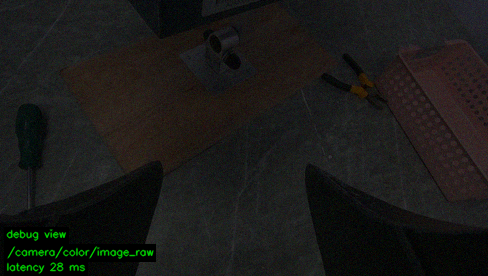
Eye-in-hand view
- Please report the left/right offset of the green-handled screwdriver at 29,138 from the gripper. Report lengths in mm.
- Left 266mm.
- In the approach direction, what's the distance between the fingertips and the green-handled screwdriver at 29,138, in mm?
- Approx. 114mm.
